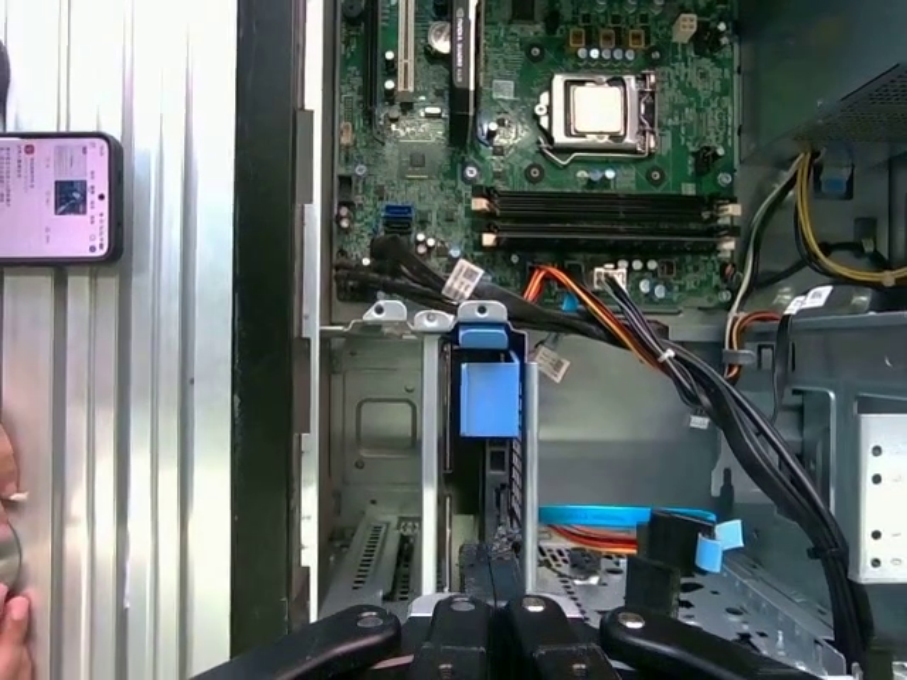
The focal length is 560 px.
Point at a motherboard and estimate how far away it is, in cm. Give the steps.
Position in the image: (517, 135)
Endpoints: (337, 155), (734, 155)
Size in pixels = 734 - 337 = 397 px
Actual size ≈ 24.5 cm
Distance = focal length × actual size / size in pixels = 560 × 24.5 / 397 = 34.6 cm
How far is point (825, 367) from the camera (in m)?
0.264
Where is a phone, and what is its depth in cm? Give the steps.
Position in the image: (61, 177)
Endpoints: (61, 133), (61, 264)
Size in pixels = 264 - 133 = 131 px
Actual size ≈ 7.9 cm
Distance = focal length × actual size / size in pixels = 560 × 7.9 / 131 = 33.8 cm
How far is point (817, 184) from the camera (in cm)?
35.8
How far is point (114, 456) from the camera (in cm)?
34.8
